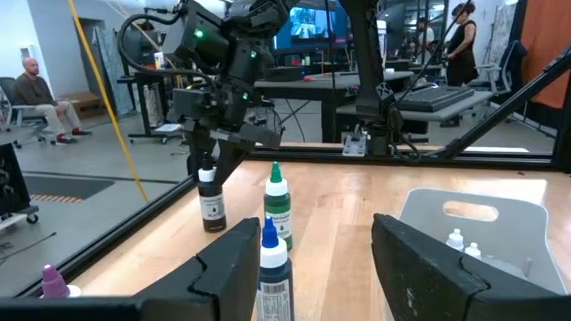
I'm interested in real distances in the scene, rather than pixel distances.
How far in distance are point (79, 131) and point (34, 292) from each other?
5346 mm

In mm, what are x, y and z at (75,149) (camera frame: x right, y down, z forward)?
(-2867, -151, 4370)

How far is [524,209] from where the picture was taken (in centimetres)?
36.1

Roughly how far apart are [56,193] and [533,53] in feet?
16.86

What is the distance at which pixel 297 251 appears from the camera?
1.419ft

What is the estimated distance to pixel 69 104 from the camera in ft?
15.28

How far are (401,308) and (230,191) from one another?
0.57m

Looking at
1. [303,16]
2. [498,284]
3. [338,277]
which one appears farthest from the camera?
[303,16]

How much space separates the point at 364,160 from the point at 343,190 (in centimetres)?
16.7

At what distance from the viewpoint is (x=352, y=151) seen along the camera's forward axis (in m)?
0.78

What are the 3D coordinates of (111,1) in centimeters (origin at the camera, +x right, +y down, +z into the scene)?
(-253.2, -231.4, 469.9)

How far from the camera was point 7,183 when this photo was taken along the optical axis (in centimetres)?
221.7

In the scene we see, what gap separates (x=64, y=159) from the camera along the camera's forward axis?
13.041 ft

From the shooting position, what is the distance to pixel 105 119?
565.5cm

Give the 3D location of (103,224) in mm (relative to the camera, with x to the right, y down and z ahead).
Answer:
(-1328, 466, 2328)

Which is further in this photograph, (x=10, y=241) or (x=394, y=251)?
(x=10, y=241)

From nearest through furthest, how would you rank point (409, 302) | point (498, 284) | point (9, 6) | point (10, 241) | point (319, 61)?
point (498, 284), point (409, 302), point (319, 61), point (10, 241), point (9, 6)

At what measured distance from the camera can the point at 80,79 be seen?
5.17 m

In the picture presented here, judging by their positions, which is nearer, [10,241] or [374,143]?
[374,143]

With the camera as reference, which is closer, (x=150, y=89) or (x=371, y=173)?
(x=371, y=173)

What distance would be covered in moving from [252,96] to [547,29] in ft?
13.81

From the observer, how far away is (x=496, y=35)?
400.2 centimetres

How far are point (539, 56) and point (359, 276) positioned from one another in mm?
4288
